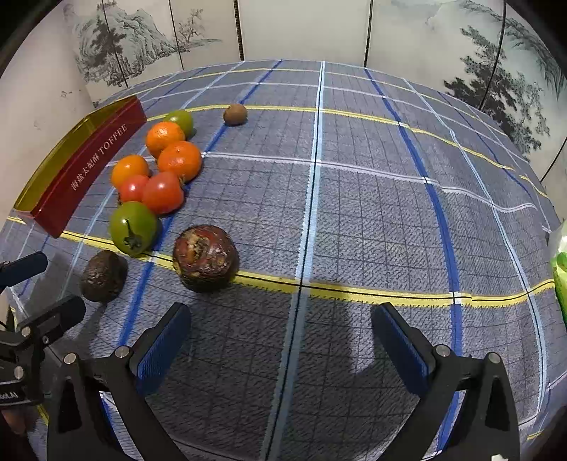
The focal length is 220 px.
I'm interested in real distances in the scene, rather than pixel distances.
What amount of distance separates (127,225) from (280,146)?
0.483 ft

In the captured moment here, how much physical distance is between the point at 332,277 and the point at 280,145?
0.135 meters

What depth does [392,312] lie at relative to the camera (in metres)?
0.091

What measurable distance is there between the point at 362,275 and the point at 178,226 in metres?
0.131

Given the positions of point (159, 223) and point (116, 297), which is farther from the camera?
point (159, 223)

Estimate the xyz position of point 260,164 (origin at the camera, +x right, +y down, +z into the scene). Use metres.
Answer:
(-0.018, -0.065, 0.179)

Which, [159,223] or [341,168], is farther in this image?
[341,168]

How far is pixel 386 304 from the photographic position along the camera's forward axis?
0.099 m

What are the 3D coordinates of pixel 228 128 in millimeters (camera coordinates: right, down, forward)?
(-60, -126, 217)

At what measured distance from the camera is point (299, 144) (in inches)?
7.63

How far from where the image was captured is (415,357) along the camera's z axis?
61mm

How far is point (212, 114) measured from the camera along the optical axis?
0.242 m

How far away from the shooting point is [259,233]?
14.2cm

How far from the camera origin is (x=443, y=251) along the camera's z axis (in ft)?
0.418

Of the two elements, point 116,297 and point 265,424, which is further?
point 116,297

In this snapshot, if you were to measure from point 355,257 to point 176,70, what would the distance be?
4.586 ft

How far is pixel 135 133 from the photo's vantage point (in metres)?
0.245

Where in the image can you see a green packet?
[559, 277]
